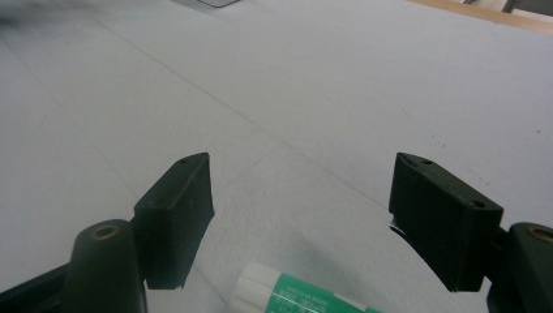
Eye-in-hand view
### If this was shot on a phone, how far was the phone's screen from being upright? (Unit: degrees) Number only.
48

